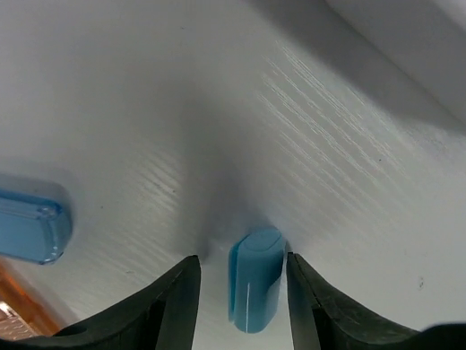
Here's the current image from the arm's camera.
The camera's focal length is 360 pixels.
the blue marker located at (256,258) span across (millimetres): 20
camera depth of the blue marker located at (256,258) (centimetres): 14
